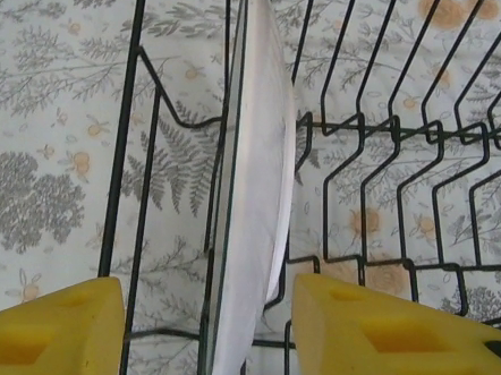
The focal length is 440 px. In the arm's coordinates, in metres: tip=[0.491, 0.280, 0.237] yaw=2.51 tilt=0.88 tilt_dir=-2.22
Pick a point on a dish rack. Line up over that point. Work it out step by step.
Dish rack: at (447, 133)
Going straight down, the gripper lands at: (201, 322)
Error right in the picture ≈ 0.196 m
Error up in the picture ≈ 0.133 m
Picture right, in the arm's axes = (cos(yaw), sin(yaw)) = (cos(2.51), sin(2.51)) = (-0.807, 0.590)
Picture up, in the arm's axes = (-sin(yaw), cos(yaw)) = (-0.590, -0.807)
Move = error right · picture right + error up · picture up = 0.196 · (-0.807, 0.590) + 0.133 · (-0.590, -0.807) = (-0.237, 0.008) m
Goal = tip + move = (0.491, 0.280) + (-0.237, 0.008) = (0.254, 0.288) m
Distance to move = √((-0.237)² + 0.008²) = 0.237 m
Lined up before the move (within 0.02 m)? 0.237 ≥ 0.02, so no
